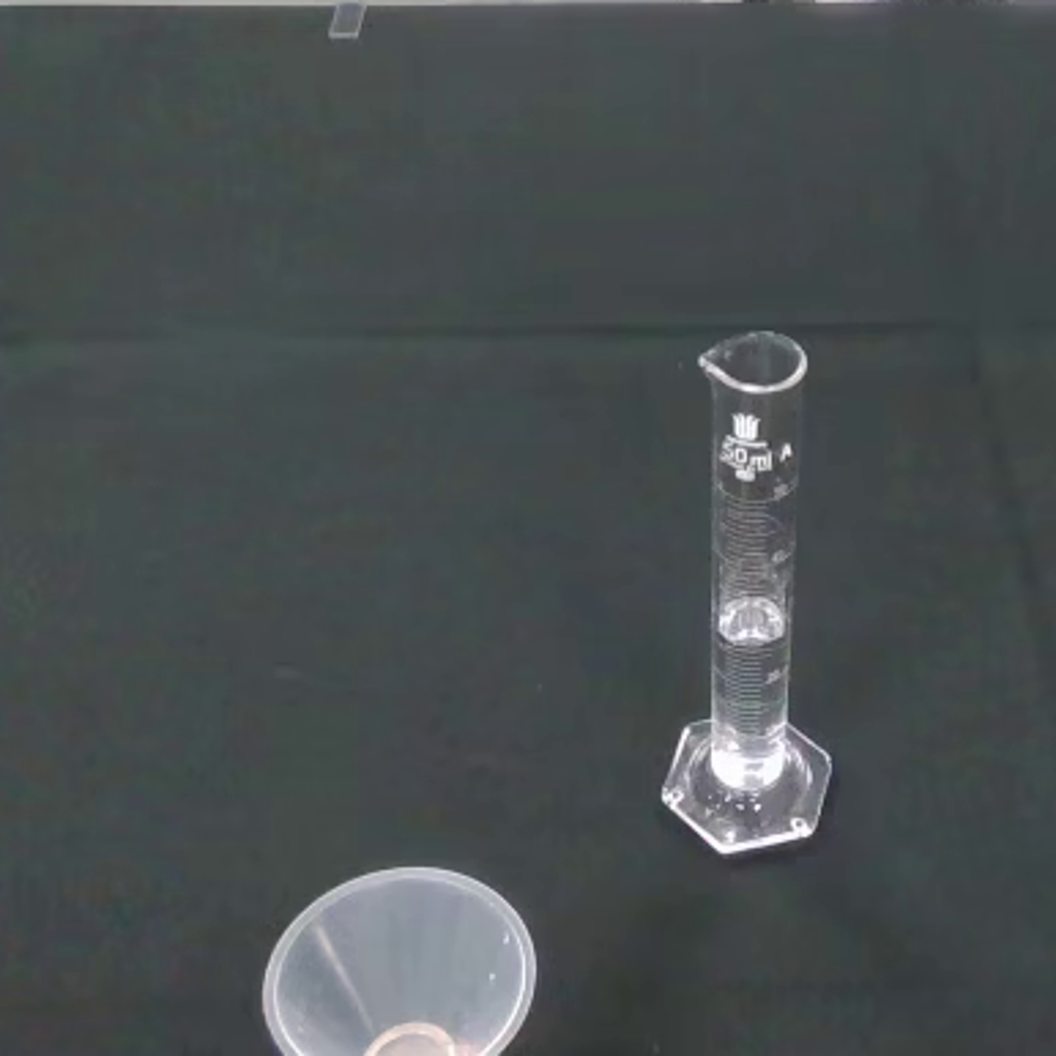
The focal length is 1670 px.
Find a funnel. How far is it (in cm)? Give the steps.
Location: (408, 961)
Edge pixels: (269, 962), (534, 962)
Apparent size = 534 - 269 = 265 px
Actual size ≈ 6.3 cm
Depth = focal length × actual size / apparent size = 1670 × 6.3 / 265 = 39.7 cm
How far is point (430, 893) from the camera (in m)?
0.42
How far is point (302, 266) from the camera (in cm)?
83.9
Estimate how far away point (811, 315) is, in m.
0.81
